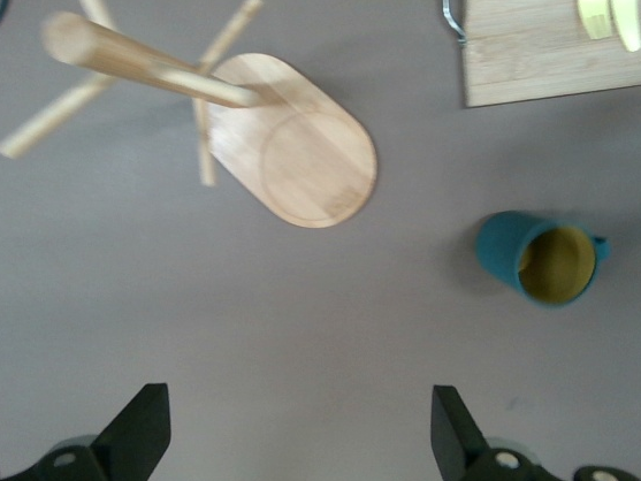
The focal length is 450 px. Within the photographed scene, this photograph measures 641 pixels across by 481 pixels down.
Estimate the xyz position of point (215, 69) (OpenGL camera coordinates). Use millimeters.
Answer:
(-116, 189, -494)

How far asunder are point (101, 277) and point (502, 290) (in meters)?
0.492

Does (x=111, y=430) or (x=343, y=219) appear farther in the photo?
(x=343, y=219)

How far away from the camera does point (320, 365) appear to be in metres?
0.559

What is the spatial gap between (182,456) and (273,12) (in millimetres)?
574

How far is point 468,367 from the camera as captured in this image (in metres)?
0.540

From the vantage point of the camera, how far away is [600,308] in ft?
1.668

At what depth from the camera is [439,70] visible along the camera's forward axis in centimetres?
47.5

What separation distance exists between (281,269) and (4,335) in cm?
39.1

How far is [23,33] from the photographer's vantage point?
515 mm

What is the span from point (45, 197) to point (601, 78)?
644 mm

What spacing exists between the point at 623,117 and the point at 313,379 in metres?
0.461

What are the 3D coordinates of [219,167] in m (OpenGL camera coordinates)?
(-0.118, 0.085, -0.522)

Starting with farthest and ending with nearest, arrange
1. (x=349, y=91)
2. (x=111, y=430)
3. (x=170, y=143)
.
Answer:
(x=170, y=143)
(x=349, y=91)
(x=111, y=430)

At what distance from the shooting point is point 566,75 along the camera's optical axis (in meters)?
0.448

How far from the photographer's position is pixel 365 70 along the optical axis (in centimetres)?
48.3

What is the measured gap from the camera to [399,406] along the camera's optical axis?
0.560m

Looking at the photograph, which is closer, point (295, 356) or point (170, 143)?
point (170, 143)

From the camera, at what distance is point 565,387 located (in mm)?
532

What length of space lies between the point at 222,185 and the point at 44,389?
38.4 centimetres

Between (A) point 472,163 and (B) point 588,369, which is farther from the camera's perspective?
(B) point 588,369

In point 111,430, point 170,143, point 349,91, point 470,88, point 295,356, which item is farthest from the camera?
point 295,356

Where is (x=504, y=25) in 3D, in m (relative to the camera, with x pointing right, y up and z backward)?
(0.186, 0.217, -0.444)
